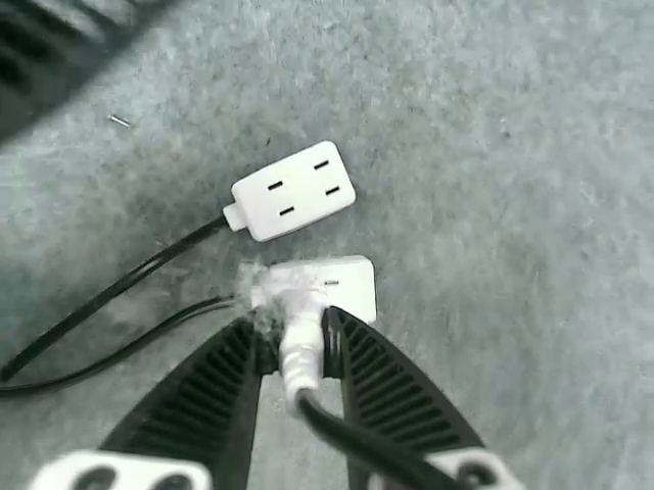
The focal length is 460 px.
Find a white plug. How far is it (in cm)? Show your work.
Position in the image: (305, 188)
Opposite edges: (228, 221), (345, 169)
Size in the image = sqrt((345 - 228)**2 + (221 - 169)**2) = 128 px
Real size ~ 5.7 cm
Distance from the camera = focal length * real size / size in the image = 460 * 5.7 / 128 = 20.5 cm
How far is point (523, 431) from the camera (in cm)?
25.6
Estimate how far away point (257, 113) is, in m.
0.212
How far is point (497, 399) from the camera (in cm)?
25.1
